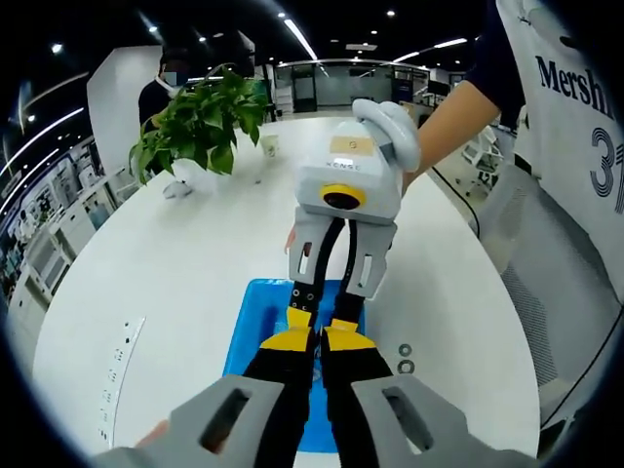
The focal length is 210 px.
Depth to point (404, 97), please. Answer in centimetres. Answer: 450.0 centimetres.
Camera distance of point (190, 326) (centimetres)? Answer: 22.1 centimetres.
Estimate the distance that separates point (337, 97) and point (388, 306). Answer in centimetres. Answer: 660.2 centimetres.
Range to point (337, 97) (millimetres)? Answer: 5234 millimetres.
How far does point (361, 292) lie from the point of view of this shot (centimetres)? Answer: 15.1 centimetres.
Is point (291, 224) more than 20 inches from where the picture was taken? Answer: No.
